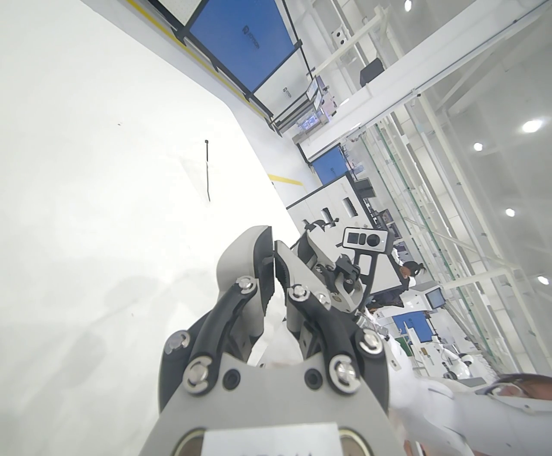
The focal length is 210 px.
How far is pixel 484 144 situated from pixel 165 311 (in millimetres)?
4516

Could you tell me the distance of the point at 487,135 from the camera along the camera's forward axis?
2.74 m

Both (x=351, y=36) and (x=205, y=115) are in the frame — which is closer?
(x=205, y=115)

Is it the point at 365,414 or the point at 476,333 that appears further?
the point at 476,333

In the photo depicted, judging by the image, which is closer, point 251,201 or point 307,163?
point 251,201

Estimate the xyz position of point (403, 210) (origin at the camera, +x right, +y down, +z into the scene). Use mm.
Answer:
(2922, -700, 4360)

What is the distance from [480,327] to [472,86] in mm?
4463

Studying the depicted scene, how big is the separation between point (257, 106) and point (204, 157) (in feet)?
10.42

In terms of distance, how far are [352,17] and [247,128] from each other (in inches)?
135.62

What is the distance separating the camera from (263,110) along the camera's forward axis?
120.66 inches

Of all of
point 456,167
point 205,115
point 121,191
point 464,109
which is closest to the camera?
point 121,191

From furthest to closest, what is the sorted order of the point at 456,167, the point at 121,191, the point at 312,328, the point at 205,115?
the point at 456,167 → the point at 205,115 → the point at 121,191 → the point at 312,328

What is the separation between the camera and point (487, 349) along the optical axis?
3899mm

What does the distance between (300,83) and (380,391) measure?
383.6 centimetres

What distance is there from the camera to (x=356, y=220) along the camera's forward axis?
107.3 centimetres

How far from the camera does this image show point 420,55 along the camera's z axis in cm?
237.9

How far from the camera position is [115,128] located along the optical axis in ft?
0.78

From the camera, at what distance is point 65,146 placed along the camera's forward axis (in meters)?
0.18

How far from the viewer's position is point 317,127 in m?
3.87

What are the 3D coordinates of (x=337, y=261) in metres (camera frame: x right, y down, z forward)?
(0.073, 0.023, 0.220)

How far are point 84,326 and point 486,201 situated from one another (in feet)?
16.28

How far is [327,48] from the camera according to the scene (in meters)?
3.64

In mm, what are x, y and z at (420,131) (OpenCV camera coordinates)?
(2741, -2050, 3593)
